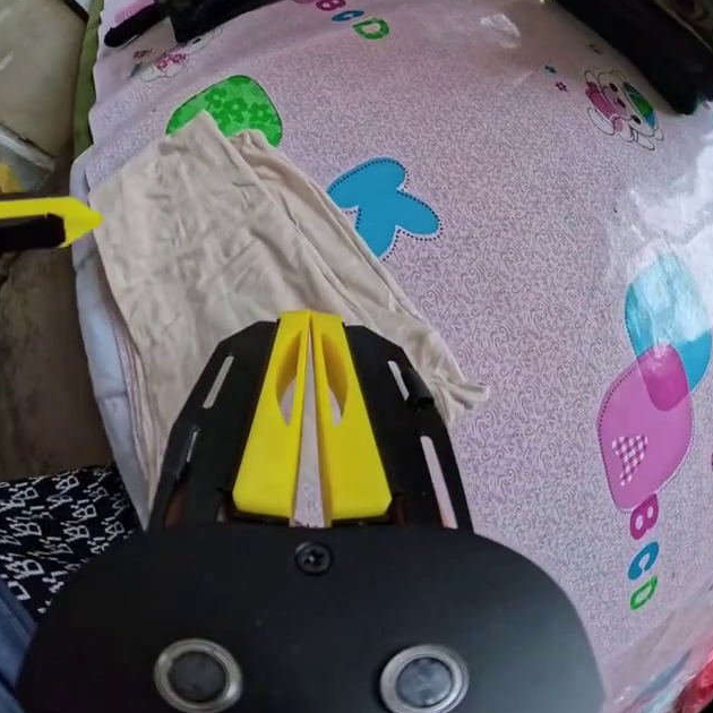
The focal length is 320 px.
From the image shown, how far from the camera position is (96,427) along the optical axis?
126.0cm

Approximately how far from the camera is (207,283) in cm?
28.9

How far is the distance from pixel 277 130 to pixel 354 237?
180 mm

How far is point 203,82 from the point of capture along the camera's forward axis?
1.009 feet

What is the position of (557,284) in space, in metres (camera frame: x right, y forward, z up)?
(0.201, 0.278, 0.063)

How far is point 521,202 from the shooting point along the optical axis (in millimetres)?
283

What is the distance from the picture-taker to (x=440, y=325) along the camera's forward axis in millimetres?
287

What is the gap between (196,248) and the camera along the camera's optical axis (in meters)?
0.289

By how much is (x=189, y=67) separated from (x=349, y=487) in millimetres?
604

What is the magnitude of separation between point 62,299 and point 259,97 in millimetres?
1894

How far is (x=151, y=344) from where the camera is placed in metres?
0.293

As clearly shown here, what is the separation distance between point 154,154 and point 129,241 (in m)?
0.120

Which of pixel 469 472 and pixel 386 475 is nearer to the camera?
pixel 386 475

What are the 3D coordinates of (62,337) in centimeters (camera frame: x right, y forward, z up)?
(-166.7, 131.4, 4.0)

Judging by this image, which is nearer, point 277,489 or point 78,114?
point 277,489

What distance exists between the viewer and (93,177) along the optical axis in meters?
0.312

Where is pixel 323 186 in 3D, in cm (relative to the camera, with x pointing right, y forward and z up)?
(-3.2, 30.0, 17.7)

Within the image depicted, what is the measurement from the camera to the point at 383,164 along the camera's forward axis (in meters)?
0.294

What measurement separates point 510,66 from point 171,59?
1.812 feet

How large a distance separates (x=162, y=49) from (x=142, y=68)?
0.198ft

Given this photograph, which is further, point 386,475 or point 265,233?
point 265,233
